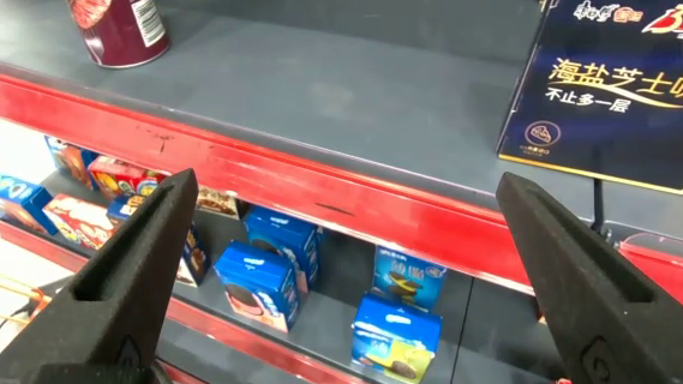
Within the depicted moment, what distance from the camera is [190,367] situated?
0.823m

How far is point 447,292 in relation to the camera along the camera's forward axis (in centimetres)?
59.9

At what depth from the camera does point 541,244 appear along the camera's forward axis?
10.0 centimetres

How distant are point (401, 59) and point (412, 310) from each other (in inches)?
11.73

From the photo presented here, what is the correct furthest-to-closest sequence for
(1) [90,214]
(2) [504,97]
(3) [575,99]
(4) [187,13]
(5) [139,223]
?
(1) [90,214] > (4) [187,13] > (2) [504,97] > (3) [575,99] > (5) [139,223]

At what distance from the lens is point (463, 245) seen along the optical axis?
236 mm

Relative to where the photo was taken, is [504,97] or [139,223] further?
[504,97]

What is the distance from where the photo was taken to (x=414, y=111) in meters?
0.277

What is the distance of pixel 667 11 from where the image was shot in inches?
6.87

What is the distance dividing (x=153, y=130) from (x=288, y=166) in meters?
0.111

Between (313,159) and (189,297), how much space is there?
467 millimetres

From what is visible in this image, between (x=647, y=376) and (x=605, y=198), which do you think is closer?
(x=647, y=376)

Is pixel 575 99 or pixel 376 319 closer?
pixel 575 99

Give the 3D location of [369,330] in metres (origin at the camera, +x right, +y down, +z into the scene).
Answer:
(0.032, 0.163, 0.460)

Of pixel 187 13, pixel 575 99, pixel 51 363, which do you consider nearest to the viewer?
pixel 51 363

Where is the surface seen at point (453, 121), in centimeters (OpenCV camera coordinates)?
(7.5, -4.7, 26.8)

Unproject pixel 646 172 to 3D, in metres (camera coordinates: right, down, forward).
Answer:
(0.167, -0.011, 0.222)

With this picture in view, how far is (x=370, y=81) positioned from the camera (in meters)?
0.302

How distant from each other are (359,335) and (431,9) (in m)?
0.365

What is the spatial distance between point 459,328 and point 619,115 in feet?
1.407

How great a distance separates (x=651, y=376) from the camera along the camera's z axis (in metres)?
0.068

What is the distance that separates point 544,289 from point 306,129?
0.637 ft

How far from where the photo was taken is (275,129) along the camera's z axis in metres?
0.266
